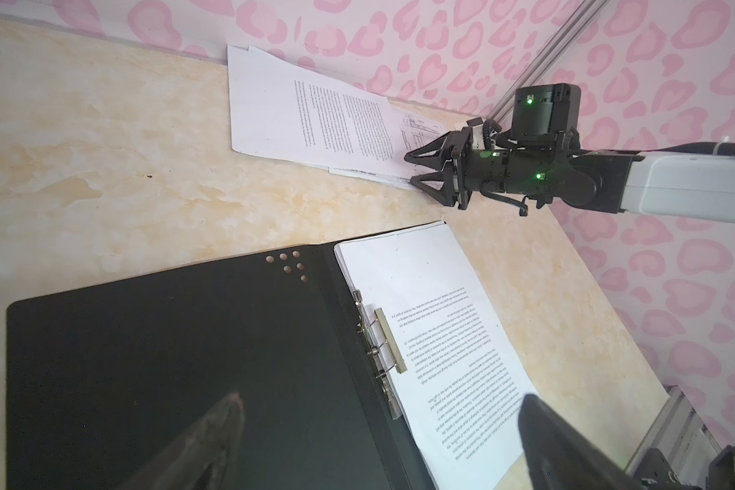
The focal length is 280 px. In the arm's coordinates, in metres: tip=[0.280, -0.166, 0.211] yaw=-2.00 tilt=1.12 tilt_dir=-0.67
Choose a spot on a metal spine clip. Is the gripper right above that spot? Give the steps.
Metal spine clip: at (364, 325)
Where the gripper would land: (271, 440)
Offset right in the image ≈ 0.079 m
Offset up in the image ≈ 0.103 m
Image right, in the arm's axes = (cos(yaw), sin(yaw)) = (cos(-2.00), sin(-2.00)) = (-0.416, -0.909)
Image up, in the arm's axes = (-sin(yaw), cos(yaw)) = (0.909, -0.416)
Move = offset right · image right + offset up · image up = 0.079 · (-0.416, -0.909) + 0.103 · (0.909, -0.416) = (0.061, -0.115) m
Target = tip + move = (0.280, -0.166) + (0.061, -0.115) = (0.341, -0.281) m
Length of the move = √(0.061² + (-0.115)²) = 0.130 m
Lined up (within 0.02 m)? 0.130 ≥ 0.02, so no
